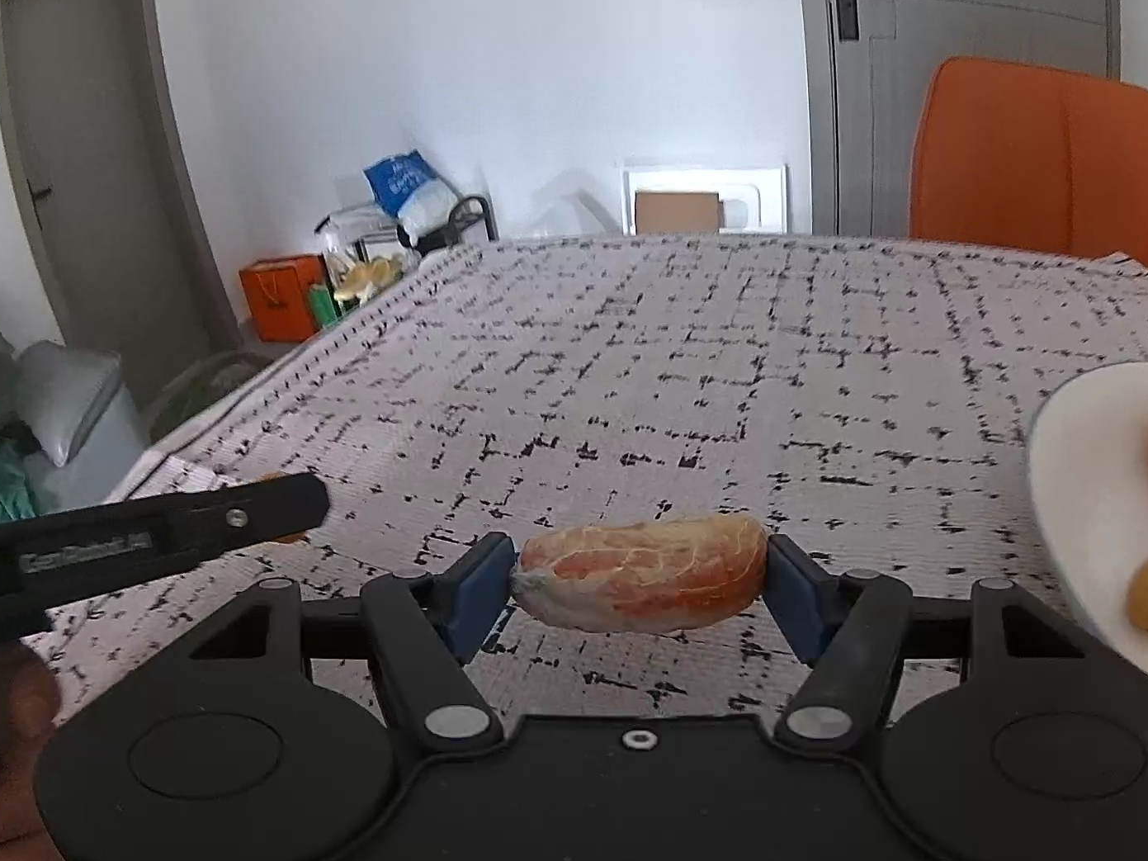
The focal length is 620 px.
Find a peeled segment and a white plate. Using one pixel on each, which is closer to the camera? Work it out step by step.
Peeled segment: pixel (684, 573), depth ≈ 11.4 cm
White plate: pixel (1106, 513), depth ≈ 17.8 cm
Depths: 11.4 < 17.8
Closer to the camera: peeled segment
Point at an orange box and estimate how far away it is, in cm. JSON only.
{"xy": [276, 286], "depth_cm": 211.4}
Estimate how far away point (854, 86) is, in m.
1.370
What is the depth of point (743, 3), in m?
1.341
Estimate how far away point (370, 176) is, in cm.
166.6
